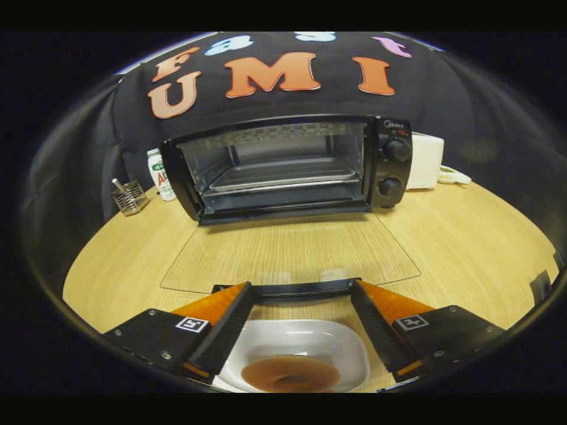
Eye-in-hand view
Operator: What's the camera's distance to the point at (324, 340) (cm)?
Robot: 13.1 centimetres.
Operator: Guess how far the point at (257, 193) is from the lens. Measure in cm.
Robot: 30.3 centimetres.
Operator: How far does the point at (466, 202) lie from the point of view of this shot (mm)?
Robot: 291 millimetres.
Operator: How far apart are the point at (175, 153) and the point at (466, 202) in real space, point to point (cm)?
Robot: 58.4 centimetres.
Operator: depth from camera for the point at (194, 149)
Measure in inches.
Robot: 10.9 inches.
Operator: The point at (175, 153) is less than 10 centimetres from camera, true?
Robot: No.
